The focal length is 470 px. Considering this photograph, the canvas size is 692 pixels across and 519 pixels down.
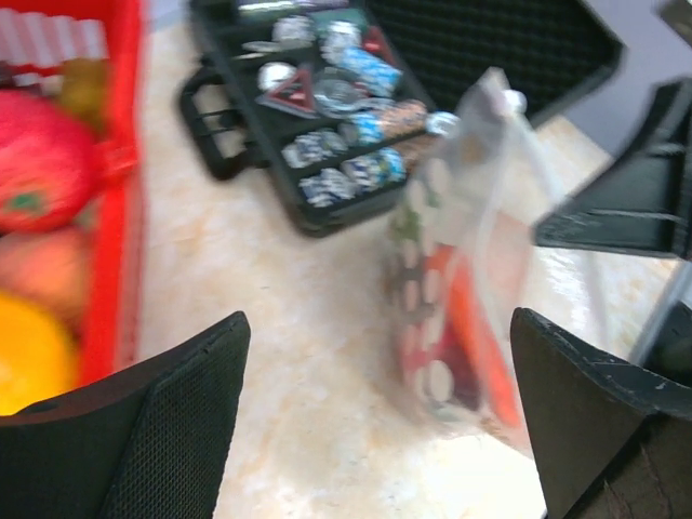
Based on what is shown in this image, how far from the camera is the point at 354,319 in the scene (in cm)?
49.5

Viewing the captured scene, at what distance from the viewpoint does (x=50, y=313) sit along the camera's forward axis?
0.240 m

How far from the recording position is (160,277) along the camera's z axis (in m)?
0.475

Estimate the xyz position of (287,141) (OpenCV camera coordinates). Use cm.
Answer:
(-6.3, -12.9, 51.7)

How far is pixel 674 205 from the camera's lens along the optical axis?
0.252 metres

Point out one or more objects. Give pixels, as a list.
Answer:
- bag (457,270)

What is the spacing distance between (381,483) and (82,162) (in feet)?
1.187

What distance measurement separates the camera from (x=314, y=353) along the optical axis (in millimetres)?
473

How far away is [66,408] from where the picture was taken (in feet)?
0.252

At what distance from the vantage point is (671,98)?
0.242 m

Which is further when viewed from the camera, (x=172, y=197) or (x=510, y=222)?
(x=172, y=197)

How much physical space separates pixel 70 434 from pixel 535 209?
0.285 meters

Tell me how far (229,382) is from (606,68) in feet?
1.808

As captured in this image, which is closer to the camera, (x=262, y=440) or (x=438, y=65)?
(x=262, y=440)

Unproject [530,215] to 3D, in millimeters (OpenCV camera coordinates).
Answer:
(121, -29, 298)

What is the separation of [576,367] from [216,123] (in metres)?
0.517

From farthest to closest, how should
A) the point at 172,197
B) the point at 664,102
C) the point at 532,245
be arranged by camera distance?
the point at 172,197 > the point at 532,245 > the point at 664,102

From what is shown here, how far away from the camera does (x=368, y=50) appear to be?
0.580 metres
